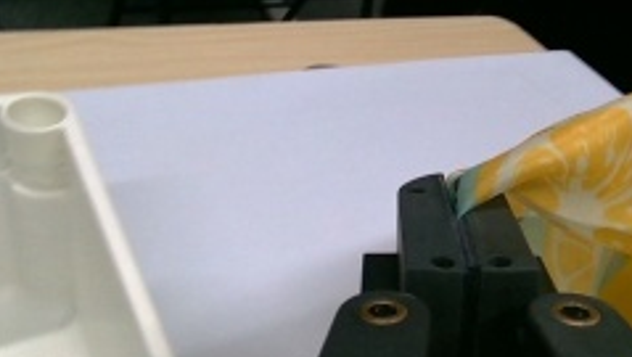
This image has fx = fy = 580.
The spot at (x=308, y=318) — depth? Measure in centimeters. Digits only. 24.0
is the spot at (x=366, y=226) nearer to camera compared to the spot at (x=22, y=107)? No.
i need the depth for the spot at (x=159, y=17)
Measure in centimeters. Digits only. 105.4
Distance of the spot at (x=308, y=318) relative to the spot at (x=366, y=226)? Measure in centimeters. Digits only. 6.5
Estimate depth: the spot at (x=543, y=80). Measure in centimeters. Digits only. 44.7
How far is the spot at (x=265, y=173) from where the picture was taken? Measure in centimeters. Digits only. 30.3
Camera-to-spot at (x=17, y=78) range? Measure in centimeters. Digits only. 34.2
